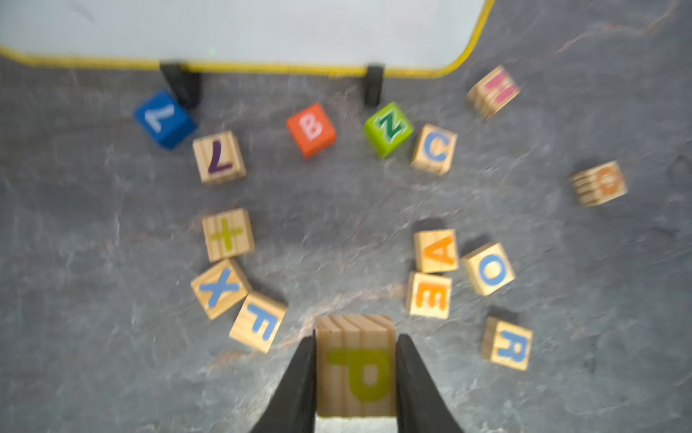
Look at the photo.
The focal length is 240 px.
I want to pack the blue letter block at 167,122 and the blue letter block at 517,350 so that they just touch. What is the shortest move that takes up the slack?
28.6 cm
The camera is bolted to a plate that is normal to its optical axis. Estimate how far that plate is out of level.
8 deg
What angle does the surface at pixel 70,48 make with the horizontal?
67 deg
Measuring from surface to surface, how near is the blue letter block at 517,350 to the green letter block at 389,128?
15.9 cm
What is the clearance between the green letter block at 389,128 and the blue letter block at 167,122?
13.6 cm
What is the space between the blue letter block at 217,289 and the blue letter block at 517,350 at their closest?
20.3 cm
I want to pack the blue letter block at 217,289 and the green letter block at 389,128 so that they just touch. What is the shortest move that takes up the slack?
14.3 cm
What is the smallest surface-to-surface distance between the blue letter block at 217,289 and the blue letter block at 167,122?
9.9 cm
